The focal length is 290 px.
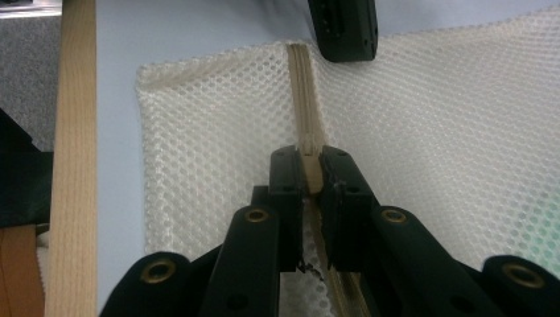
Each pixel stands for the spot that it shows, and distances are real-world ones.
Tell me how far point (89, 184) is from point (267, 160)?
8.5 cm

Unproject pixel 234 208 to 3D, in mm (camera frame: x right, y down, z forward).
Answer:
(-18, 20, 114)

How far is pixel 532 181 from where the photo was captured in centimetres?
12.9

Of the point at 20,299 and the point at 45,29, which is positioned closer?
the point at 20,299

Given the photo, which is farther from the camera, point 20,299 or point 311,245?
point 20,299

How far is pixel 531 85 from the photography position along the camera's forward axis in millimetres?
148

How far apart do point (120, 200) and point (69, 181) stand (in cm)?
4.0

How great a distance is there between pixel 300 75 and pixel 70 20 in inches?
5.74

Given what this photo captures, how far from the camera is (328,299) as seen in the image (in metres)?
0.085

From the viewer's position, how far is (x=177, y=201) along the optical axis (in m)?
0.114

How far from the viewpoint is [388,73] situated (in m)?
0.148

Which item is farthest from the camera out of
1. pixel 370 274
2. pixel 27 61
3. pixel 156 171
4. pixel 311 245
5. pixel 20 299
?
pixel 27 61

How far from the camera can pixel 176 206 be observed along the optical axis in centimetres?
11.3

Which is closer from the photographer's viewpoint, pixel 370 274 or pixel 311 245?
pixel 370 274

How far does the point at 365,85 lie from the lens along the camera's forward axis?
0.144 meters

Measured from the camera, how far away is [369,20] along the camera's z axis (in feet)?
0.423

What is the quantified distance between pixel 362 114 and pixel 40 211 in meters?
0.224

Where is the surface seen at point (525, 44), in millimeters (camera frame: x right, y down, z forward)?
(136, -63, 158)

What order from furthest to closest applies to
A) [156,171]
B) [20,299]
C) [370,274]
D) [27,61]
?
1. [27,61]
2. [20,299]
3. [156,171]
4. [370,274]

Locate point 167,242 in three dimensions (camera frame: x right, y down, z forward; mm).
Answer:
(-43, 32, 109)

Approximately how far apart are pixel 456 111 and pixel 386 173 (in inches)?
2.09

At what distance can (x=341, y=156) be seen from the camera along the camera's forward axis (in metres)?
0.092

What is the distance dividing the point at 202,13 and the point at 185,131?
0.246 feet
